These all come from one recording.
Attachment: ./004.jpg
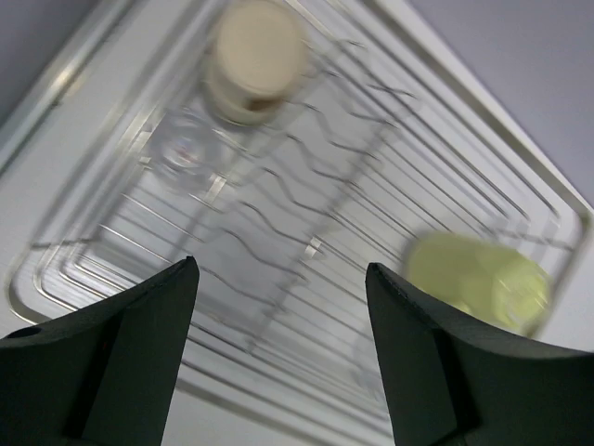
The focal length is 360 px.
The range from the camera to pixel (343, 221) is 393 mm.
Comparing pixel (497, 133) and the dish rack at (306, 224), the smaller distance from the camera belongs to the dish rack at (306, 224).
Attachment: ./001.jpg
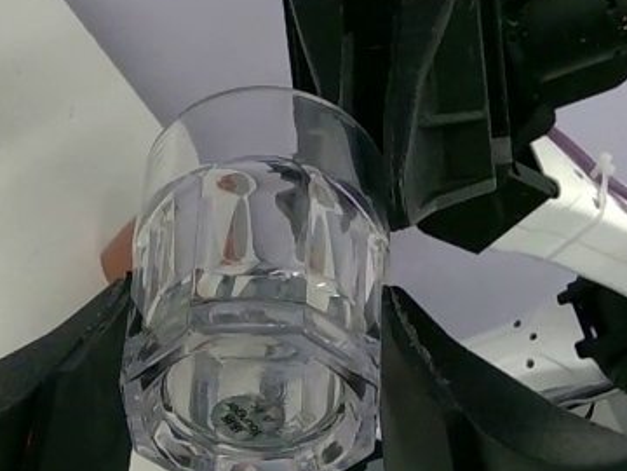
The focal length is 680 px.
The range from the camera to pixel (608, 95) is 733 mm.
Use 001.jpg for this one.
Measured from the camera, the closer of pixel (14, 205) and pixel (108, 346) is pixel (108, 346).
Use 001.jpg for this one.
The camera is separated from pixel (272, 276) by 121 mm.
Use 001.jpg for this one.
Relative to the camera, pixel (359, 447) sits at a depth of 128 mm.
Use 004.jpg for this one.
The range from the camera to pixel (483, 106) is 432 mm.
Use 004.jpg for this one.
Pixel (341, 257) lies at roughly 397 mm from the camera.
